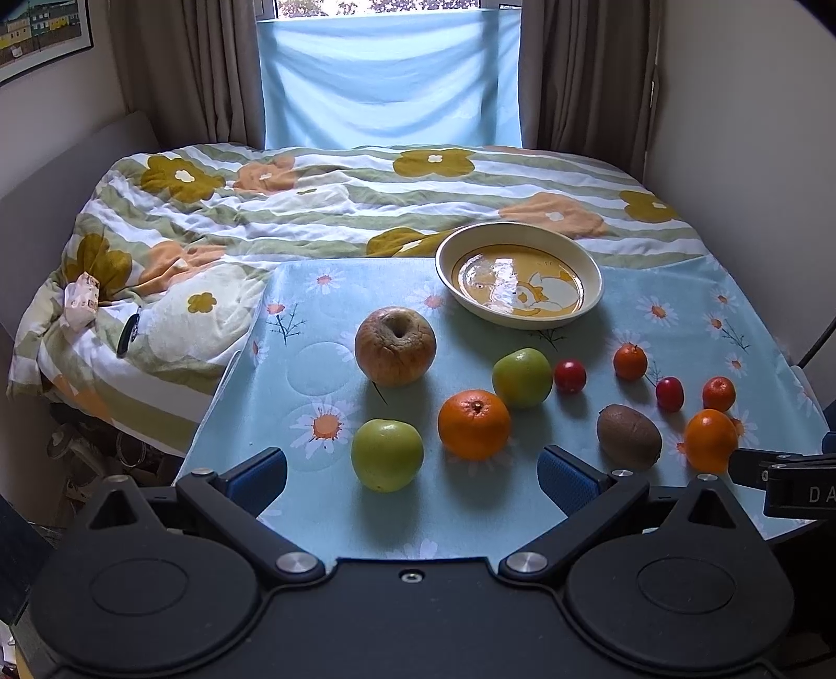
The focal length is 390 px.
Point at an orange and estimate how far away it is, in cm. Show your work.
Location: (474, 423)
Endpoints: (438, 425), (510, 425)
Size in the image = 510 - 438 = 72 px
True size: about 5.8 cm
Depth = focal length * true size / size in the image = 390 * 5.8 / 72 = 31.4 cm
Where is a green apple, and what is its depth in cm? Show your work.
Location: (387, 448)
Endpoints: (351, 453), (423, 459)
Size in the image = sqrt((423 - 351)^2 + (459 - 453)^2) = 72 px
True size: about 5.3 cm
Depth = focal length * true size / size in the image = 390 * 5.3 / 72 = 28.7 cm
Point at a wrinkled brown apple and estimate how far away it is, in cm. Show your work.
Location: (396, 340)
Endpoints: (355, 346), (436, 346)
Size in the image = 436 - 355 = 81 px
True size: about 7.0 cm
Depth = focal length * true size / size in the image = 390 * 7.0 / 81 = 33.7 cm
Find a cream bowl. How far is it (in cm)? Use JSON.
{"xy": [468, 239], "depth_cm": 49.6}
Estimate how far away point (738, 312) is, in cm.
42.3
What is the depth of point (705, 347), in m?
0.38
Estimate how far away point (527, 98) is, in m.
1.28
